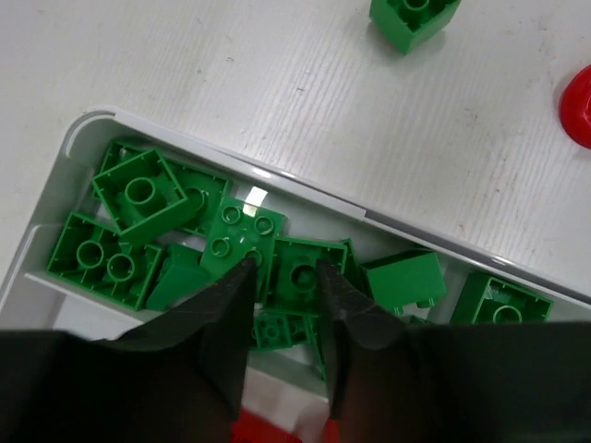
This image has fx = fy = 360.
A gripper sweeps horizontally across the image from the left edge to the right edge. Which does it pass first, the green lego brick at (90, 257) or the tiny green lego at (489, 299)?
Answer: the green lego brick
If a person looks straight into the lens, is the tiny green lego at (489, 299) on their left side relative to the green lego brick at (90, 257)?
Answer: yes
Which way should the wrist camera pan, right or left, to push the white tray at (38, 300) out of the image soonest?
Answer: right
